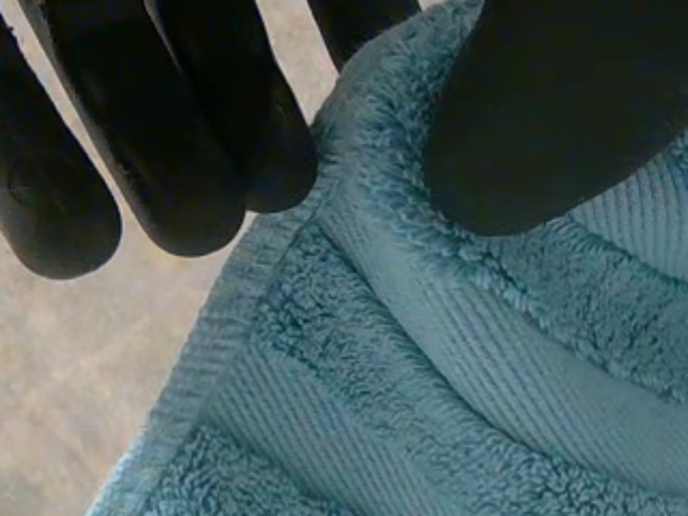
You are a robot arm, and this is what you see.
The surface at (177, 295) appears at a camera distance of 661 millimetres.
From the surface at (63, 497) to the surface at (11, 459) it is 52 millimetres.
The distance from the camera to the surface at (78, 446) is 658 millimetres.
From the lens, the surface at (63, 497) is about 660 millimetres away.
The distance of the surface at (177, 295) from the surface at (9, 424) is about 166 millimetres.
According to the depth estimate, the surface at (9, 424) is 645 millimetres from the camera.
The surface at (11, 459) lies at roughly 649 millimetres from the camera.
